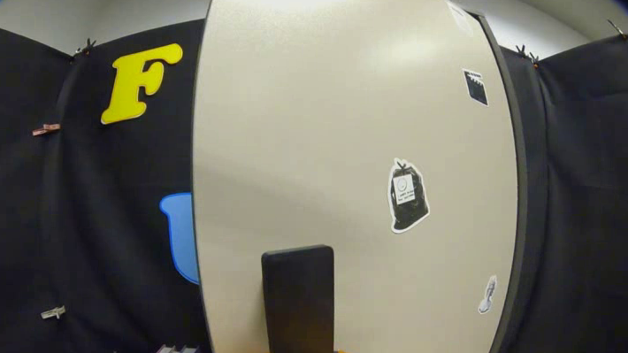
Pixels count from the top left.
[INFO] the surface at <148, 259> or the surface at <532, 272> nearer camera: the surface at <148, 259>
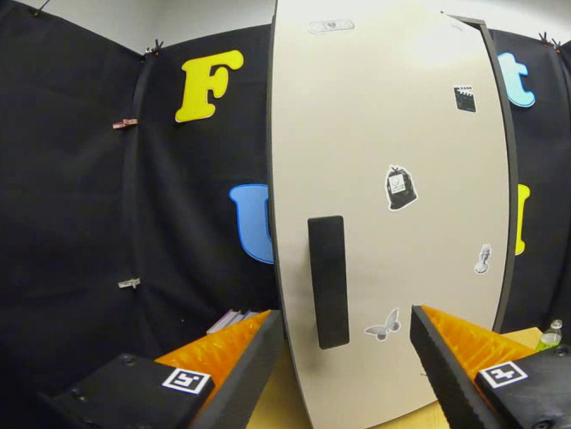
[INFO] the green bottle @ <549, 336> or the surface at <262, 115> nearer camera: the green bottle @ <549, 336>
